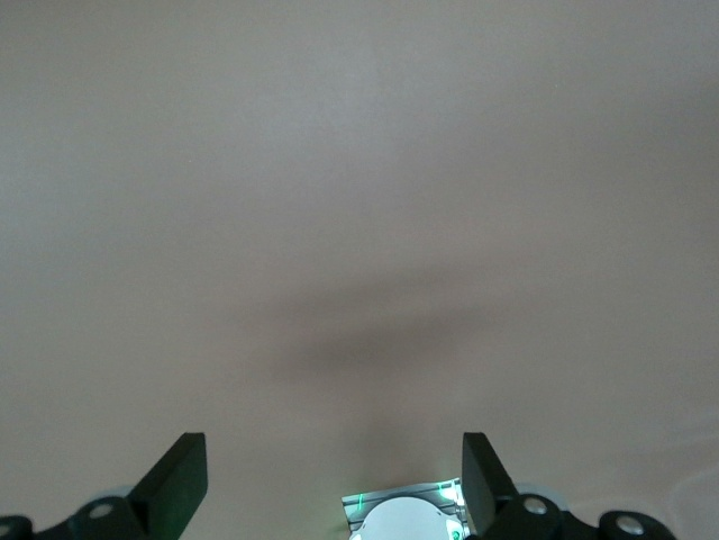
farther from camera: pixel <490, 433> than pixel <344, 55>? yes
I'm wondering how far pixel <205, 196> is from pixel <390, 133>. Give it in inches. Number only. 10.4
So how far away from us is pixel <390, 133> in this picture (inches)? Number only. 22.5
